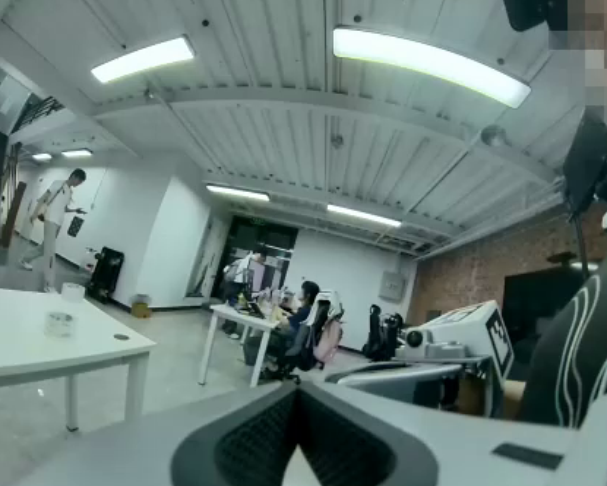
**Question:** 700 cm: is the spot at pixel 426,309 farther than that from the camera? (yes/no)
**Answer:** no

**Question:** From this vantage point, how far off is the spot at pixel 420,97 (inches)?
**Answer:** 58.0 in

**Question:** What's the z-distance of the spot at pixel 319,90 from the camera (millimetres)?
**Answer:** 1720 mm

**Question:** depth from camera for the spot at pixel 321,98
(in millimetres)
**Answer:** 1704 mm

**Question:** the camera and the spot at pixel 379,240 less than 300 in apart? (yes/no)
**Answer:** yes

